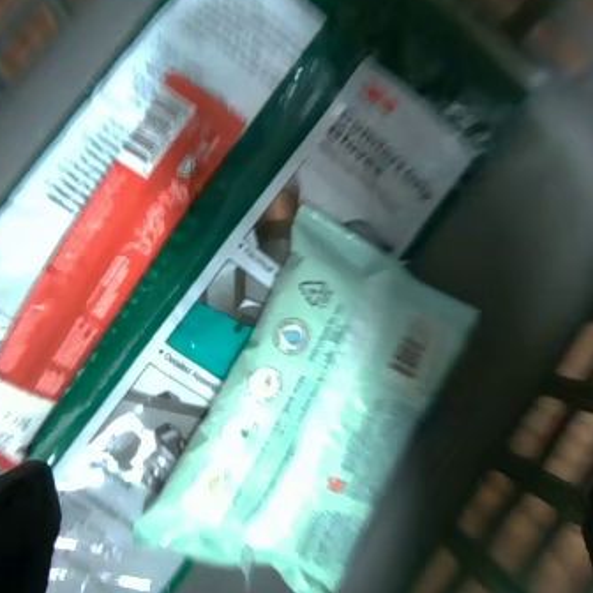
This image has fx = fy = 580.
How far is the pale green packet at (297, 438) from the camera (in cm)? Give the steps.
Actual size ~ 13.3 cm
Edge pixels: (232, 565), (392, 258)
Apparent size = sqrt((392 - 232)**2 + (565 - 258)**2) = 346 px
Distance = focal length * actual size / apparent size = 580 * 13.3 / 346 = 22.3 cm
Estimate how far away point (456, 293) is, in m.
0.240
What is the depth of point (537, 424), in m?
0.227
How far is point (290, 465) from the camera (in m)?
0.211
